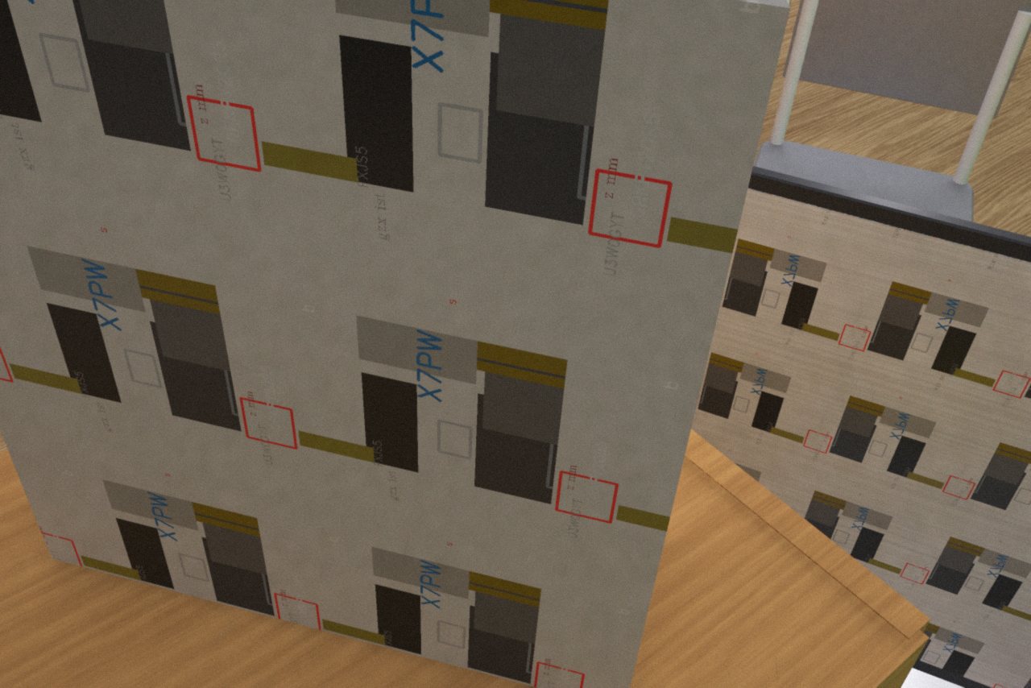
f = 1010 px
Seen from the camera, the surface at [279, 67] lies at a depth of eighteen centimetres.
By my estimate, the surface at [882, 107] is three hundred thirty-two centimetres from the camera.
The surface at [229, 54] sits eighteen centimetres from the camera.
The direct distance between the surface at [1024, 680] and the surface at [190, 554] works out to fifty-six centimetres.
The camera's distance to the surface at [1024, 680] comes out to sixty-three centimetres.
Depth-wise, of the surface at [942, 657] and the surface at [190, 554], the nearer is the surface at [190, 554].
